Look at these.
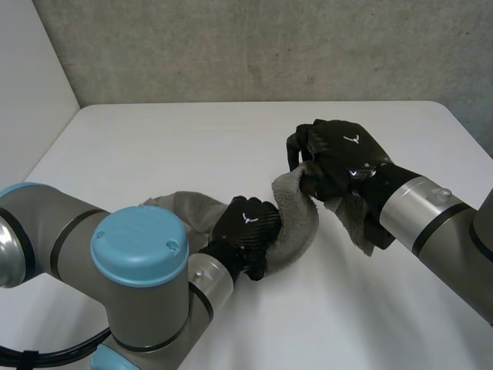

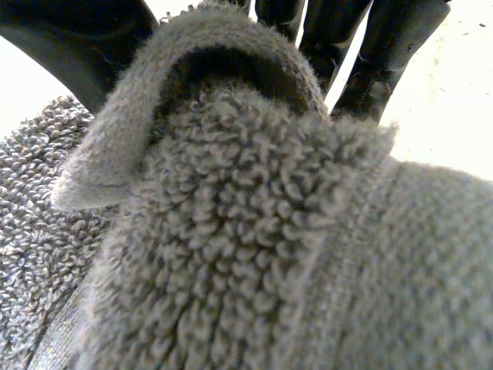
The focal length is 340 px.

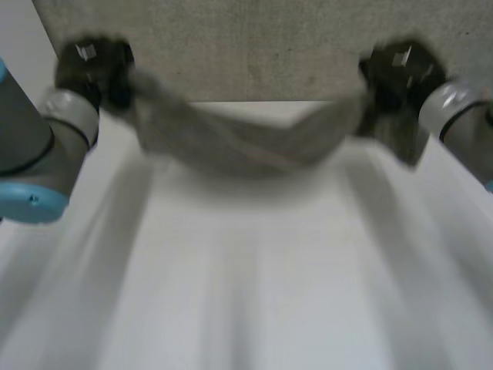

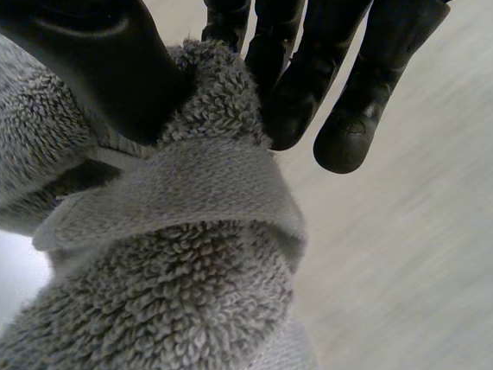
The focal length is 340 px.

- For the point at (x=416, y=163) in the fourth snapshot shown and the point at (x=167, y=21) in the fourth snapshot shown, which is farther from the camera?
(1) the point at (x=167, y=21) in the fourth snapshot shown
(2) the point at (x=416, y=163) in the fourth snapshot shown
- 1
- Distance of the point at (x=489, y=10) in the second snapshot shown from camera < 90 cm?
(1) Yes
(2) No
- 1
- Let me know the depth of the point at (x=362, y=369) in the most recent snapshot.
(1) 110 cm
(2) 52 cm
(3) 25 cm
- 2
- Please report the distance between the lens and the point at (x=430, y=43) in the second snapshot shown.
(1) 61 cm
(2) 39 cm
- 1
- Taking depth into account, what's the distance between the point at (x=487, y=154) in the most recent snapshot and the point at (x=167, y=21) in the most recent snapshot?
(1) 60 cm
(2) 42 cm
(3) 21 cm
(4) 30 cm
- 1
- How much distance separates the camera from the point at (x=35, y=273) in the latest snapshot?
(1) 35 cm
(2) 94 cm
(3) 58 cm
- 1
